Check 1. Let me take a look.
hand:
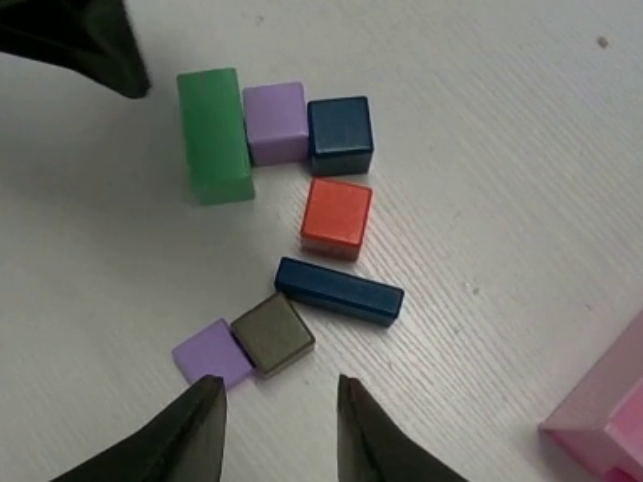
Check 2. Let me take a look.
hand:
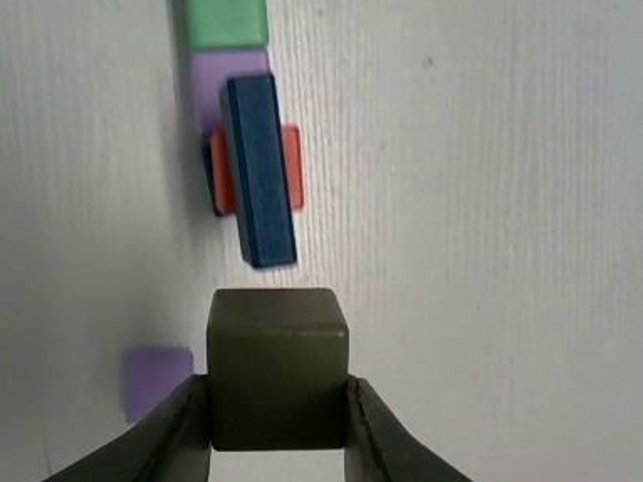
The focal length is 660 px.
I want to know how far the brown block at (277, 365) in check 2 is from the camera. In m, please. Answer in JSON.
{"value_m": 0.137}
